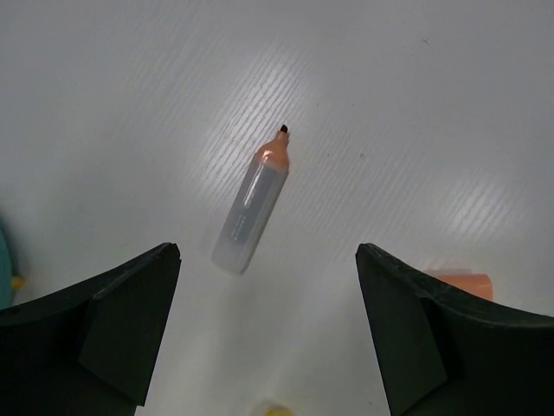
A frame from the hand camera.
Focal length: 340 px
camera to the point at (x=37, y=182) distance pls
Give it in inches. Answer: ~9.5 in
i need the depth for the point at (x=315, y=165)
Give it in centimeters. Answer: ~23.1 cm
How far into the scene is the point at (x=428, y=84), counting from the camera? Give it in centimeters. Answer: ~22.8 cm
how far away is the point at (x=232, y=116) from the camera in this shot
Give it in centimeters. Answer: ~23.4 cm
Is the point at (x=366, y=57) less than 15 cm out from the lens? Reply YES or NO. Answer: NO
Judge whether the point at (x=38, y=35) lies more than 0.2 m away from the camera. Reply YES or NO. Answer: YES
